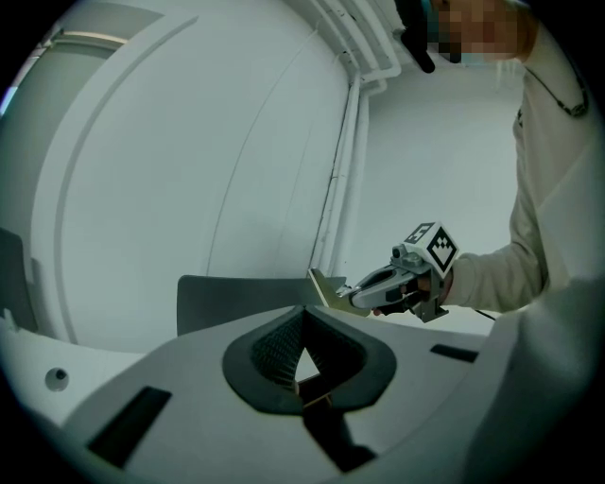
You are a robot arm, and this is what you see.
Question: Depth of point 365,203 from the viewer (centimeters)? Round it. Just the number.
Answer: 100

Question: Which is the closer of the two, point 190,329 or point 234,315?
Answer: point 190,329

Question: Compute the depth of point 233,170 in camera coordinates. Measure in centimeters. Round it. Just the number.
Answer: 41

